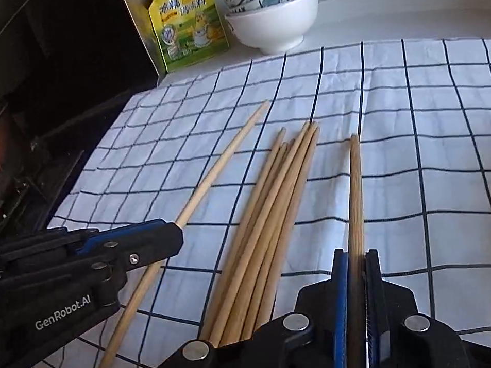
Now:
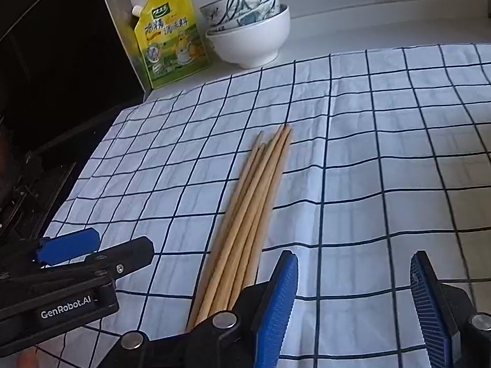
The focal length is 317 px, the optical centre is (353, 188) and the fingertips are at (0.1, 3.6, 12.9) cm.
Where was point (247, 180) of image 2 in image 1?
[265, 186]
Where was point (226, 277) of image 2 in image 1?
[239, 303]
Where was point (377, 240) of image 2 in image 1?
[417, 273]
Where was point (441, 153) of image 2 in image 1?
[489, 166]
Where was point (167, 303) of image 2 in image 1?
[171, 327]
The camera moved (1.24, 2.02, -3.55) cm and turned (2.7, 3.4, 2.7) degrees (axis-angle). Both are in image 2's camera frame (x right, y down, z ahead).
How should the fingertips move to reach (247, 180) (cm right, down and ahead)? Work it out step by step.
In image 1: (265, 186)
Lens distortion: small
Without the rotation = (265, 186) rotated by (-2.7, -3.4, -2.7) degrees = (245, 206)
Parallax in y = 206 - 180 = 26 px
Pixels from centre = 206 - 188 = 18 px
Depth = (focal length * move down - pixels from centre * move ahead) / parallax = (317 * 2.02 - 18 * (-3.55)) / 26 = (640.34 - (-63.9)) / 26 = 704.24 / 26 = 27.1 cm
Right of the camera ≈ -9.5 cm
Down from the camera ≈ -0.7 cm
Offset = (right, down, depth) - fingertips = (-9.5, -0.7, 27.1) - (0.1, 3.6, 12.9) = (-9.6, -4.3, 14.2) cm
Is that point where the fingertips would close? no
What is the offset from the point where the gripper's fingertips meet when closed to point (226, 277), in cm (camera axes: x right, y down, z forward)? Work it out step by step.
In image 1: (239, 303)
Lens distortion: too large to triangulate
Depth by eye ≈ 19.1 cm
Right of the camera ≈ -8.4 cm
Down from the camera ≈ 5.9 cm
Offset = (right, down, depth) - fingertips = (-8.4, 5.9, 19.1) - (0.1, 3.6, 12.9) = (-8.5, 2.3, 6.2) cm
Is that point where the fingertips would close? no
